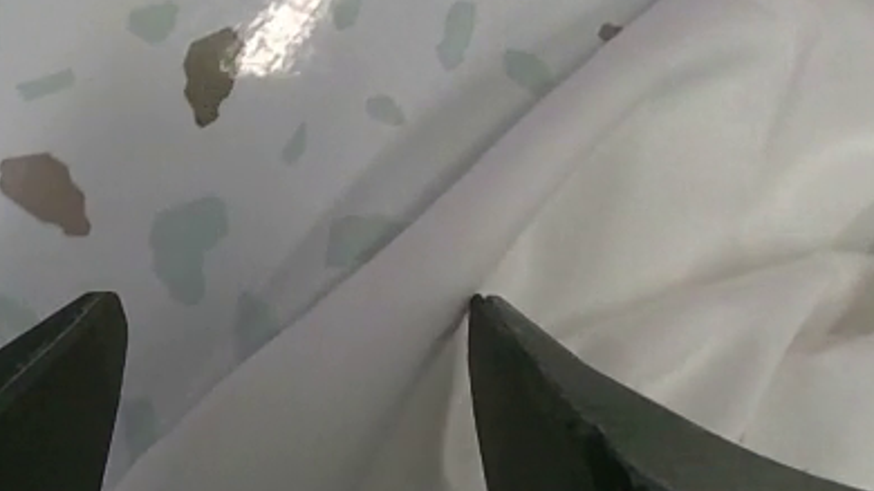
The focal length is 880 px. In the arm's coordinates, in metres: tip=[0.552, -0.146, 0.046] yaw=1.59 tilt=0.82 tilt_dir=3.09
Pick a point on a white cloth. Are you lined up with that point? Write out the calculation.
White cloth: pixel (772, 211)
Spot straight below the gripper: (287, 285)
Error right in the picture ≈ 0.097 m
Error up in the picture ≈ 0.015 m
Picture right, in the arm's axes = (cos(yaw), sin(yaw)) = (cos(1.59), sin(1.59)) = (-0.019, 1.000)
Picture up, in the arm's axes = (-sin(yaw), cos(yaw)) = (-1.000, -0.019)
Move = error right * picture right + error up * picture up = 0.097 * (-0.019, 1.000) + 0.015 * (-1.000, -0.019) = (-0.017, 0.097) m
New position = tip + move = (0.552, -0.146) + (-0.017, 0.097) = (0.535, -0.049) m
Length of the move = sqrt((-0.017)^2 + 0.097^2) = 0.098 m
Lined up (within 0.02 m)? 0.098 >= 0.02, so no
